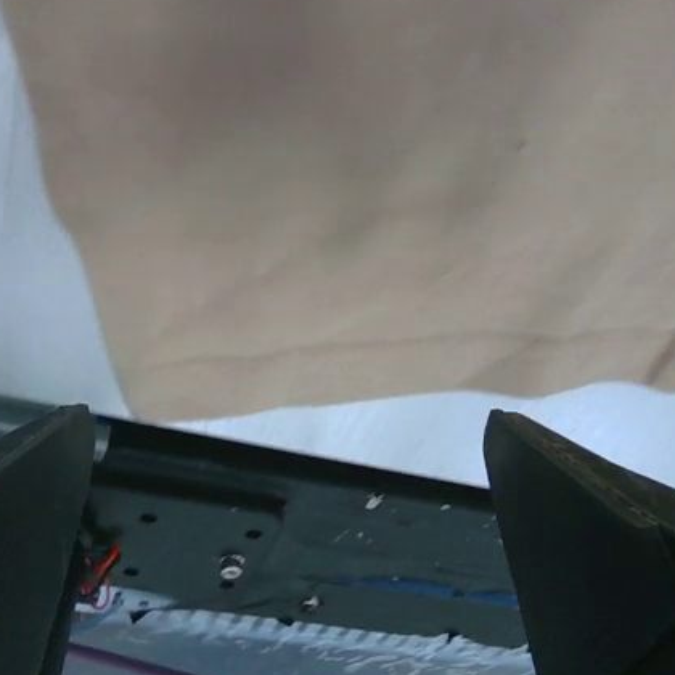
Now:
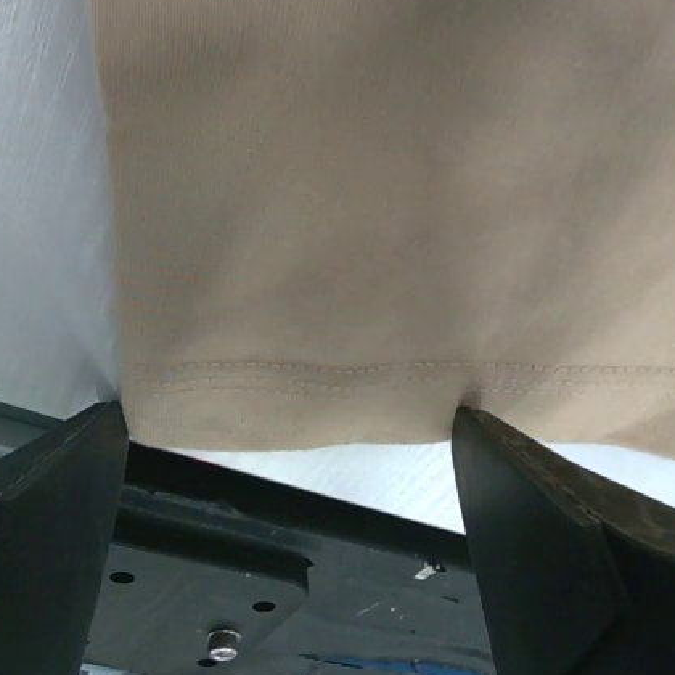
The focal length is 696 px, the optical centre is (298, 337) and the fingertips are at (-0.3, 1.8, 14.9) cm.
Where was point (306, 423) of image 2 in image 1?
[245, 396]
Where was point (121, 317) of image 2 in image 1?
[106, 340]
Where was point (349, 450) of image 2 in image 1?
[282, 413]
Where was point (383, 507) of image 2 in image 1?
[328, 455]
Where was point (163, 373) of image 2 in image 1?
[142, 373]
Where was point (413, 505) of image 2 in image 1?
[351, 452]
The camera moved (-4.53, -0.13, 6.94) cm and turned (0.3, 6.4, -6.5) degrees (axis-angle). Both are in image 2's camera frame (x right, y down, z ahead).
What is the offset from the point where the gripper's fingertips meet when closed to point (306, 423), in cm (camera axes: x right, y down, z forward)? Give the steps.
In image 1: (245, 396)
Lens distortion: small
With the camera's turn undone = (245, 396) rotated by (-0.3, -6.4, 6.5) degrees = (159, 390)
Disparity in x = 159 − 306 = -147 px
Pixels from centre = 159 − 298 = -139 px
Depth = (focal length × move right − pixels from centre × move ahead) / disparity = (696 × (-4.53) − (-139) × 6.94) / (-147) = (-3152.88 − (-964.66)) / (-147) = -2188.22 / (-147) = 14.9 cm
Right of the camera = (x − centre x) × depth / focal length = (306 − 298) × 14.9 / 696 = 0.2 cm
Down from the camera = (y − centre y) × depth / focal length = (423 − 337) × 14.9 / 696 = 1.8 cm
From the fingertips = (right, down, depth) − fingertips = (0.2, 1.8, 14.9) − (-0.3, 1.8, 14.9) = (0.5, 0.0, 0.0) cm
Would closing now pinch that exact spot? yes
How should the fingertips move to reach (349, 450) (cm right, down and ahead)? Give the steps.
In image 1: (282, 413)
Lens distortion: small
With the camera's turn undone = (282, 413) rotated by (-0.3, -6.4, 6.5) degrees = (195, 411)
Disparity in x = 195 − 349 = -154 px
Pixels from centre = 195 − 298 = -103 px
Depth = (focal length × move right − pixels from centre × move ahead) / disparity = (696 × (-4.53) − (-103) × 6.94) / (-154) = (-3152.88 − (-714.82)) / (-154) = -2438.06 / (-154) = 15.8 cm
Right of the camera = (x − centre x) × depth / focal length = (349 − 298) × 15.8 / 696 = 1.2 cm
Down from the camera = (y − centre y) × depth / focal length = (450 − 337) × 15.8 / 696 = 2.6 cm
From the fingertips = (right, down, depth) − fingertips = (1.2, 2.6, 15.8) − (-0.3, 1.8, 14.9) = (1.5, 0.8, 0.9) cm
Would closing now pinch that exact spot? maybe
